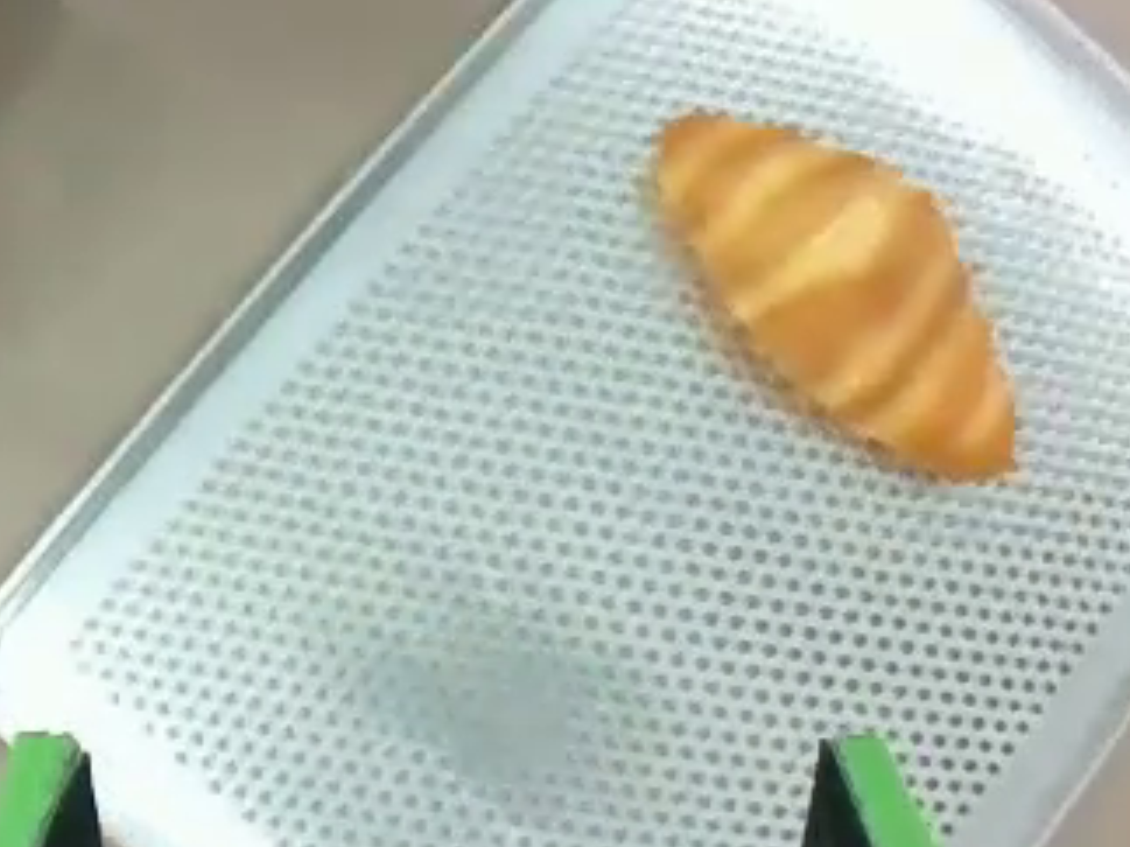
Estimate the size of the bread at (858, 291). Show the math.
Real size ≈ 14.2 cm
Edge pixels: (682, 116), (1014, 447)
Apparent size = √((1014 − 682)² + (447 − 116)²) = 469 px
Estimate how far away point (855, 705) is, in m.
0.38
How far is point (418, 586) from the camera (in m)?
0.38
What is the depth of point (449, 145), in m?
0.40
